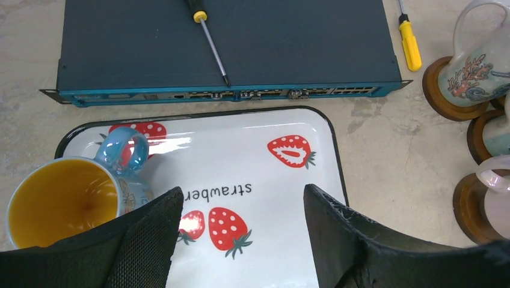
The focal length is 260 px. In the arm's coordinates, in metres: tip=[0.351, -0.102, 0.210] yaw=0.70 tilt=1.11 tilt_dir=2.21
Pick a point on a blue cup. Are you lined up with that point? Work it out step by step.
Blue cup: pixel (60, 201)
Going straight down, the gripper lands at: (235, 206)
Error right in the picture ≈ -0.172 m
Error up in the picture ≈ 0.001 m
Picture right, in the arm's axes = (cos(yaw), sin(yaw)) = (cos(0.70), sin(0.70)) = (0.765, 0.644)
Picture up, in the arm's axes = (-sin(yaw), cos(yaw)) = (-0.644, 0.765)
Move = error right × picture right + error up × picture up = -0.172 × (0.765, 0.644) + 0.001 × (-0.644, 0.765) = (-0.132, -0.110) m
Target = tip + move = (0.351, -0.102) + (-0.132, -0.110) = (0.219, -0.212) m
Length of the move = √((-0.132)² + (-0.110)²) = 0.172 m
Lined up (within 0.02 m)? 0.172 ≥ 0.02, so no
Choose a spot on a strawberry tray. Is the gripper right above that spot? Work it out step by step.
Strawberry tray: pixel (270, 180)
Going straight down, the gripper lands at: (235, 206)
Error right in the picture ≈ 0.045 m
Error up in the picture ≈ 0.035 m
Picture right, in the arm's axes = (cos(yaw), sin(yaw)) = (cos(0.70), sin(0.70)) = (0.765, 0.644)
Picture up, in the arm's axes = (-sin(yaw), cos(yaw)) = (-0.644, 0.765)
Move = error right × picture right + error up × picture up = 0.045 × (0.765, 0.644) + 0.035 × (-0.644, 0.765) = (0.012, 0.056) m
Target = tip + move = (0.351, -0.102) + (0.012, 0.056) = (0.363, -0.046) m
Length of the move = √(0.012² + 0.056²) = 0.057 m
Lined up (within 0.02 m)? 0.057 ≥ 0.02, so no
